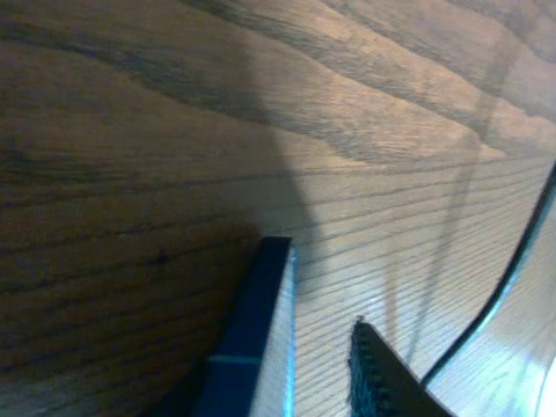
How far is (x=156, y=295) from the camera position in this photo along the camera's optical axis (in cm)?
7.9

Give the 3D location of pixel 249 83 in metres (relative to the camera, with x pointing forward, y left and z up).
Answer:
(0.079, 0.006, 0.026)

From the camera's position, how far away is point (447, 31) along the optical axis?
0.116 m

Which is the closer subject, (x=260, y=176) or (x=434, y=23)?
(x=260, y=176)

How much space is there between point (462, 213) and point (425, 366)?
0.077 meters

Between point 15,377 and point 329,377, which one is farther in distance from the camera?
point 329,377

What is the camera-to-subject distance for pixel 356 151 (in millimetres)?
104

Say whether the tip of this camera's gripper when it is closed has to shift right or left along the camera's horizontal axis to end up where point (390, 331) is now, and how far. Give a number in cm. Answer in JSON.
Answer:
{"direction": "right", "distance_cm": 3.9}

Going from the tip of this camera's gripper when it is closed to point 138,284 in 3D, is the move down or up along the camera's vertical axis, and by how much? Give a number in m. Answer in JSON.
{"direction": "up", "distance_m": 0.019}

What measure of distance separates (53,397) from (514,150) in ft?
0.651

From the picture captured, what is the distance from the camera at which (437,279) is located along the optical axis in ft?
0.522

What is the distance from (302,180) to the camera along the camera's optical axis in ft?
0.312

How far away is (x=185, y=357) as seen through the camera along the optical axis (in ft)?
0.286

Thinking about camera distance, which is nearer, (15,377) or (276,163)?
(15,377)

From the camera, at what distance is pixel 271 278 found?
0.080 m

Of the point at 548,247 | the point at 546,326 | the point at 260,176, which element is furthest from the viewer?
the point at 546,326

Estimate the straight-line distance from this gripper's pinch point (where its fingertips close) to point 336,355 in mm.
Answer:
37

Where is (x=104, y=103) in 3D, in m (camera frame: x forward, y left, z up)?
(0.063, 0.028, 0.017)

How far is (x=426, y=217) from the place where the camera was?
13.9 cm

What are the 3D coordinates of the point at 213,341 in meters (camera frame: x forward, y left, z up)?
(0.091, 0.015, -0.032)

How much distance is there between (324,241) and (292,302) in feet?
0.068

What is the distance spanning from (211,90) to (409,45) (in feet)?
0.214

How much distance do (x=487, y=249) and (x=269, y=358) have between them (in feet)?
0.537

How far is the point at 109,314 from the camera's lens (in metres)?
0.074

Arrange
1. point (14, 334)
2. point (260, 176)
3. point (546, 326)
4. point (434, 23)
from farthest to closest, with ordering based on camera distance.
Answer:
1. point (546, 326)
2. point (434, 23)
3. point (260, 176)
4. point (14, 334)

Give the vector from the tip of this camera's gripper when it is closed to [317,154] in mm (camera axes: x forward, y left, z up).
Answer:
(1, -5, 48)
